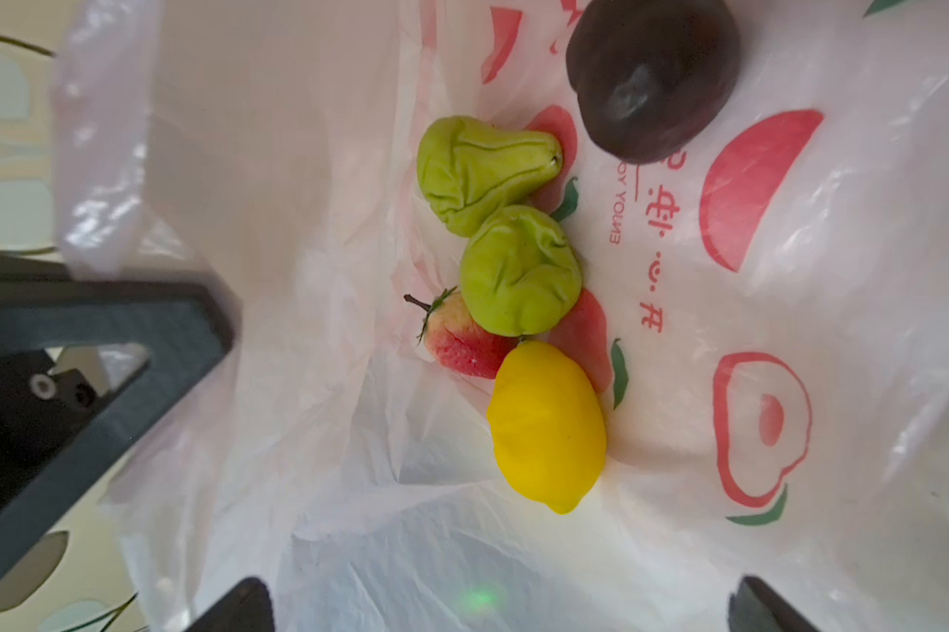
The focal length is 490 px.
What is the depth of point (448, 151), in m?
0.27
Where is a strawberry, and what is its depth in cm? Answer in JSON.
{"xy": [459, 343], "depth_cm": 29.5}
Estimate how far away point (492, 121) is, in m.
0.30
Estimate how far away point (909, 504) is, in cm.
16.3
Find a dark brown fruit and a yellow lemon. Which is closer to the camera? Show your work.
Dark brown fruit: pixel (653, 56), depth ≈ 16.9 cm
Yellow lemon: pixel (545, 426), depth ≈ 25.3 cm
Comparison: 16.9 < 25.3
Closer to the camera: dark brown fruit
